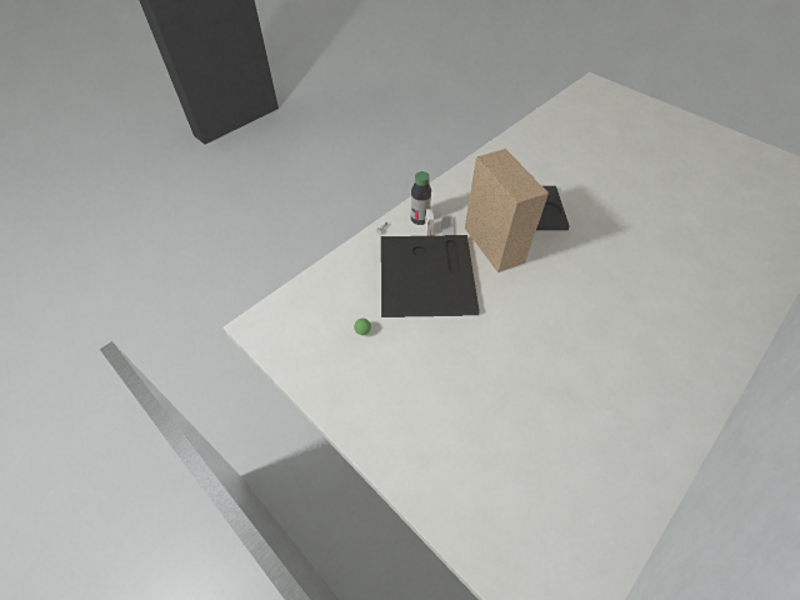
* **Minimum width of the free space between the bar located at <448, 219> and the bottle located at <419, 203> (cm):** 2.8cm
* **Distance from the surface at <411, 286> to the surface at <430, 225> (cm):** 15.8cm
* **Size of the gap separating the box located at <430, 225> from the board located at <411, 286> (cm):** 1.0cm
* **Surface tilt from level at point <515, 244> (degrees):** 90 degrees
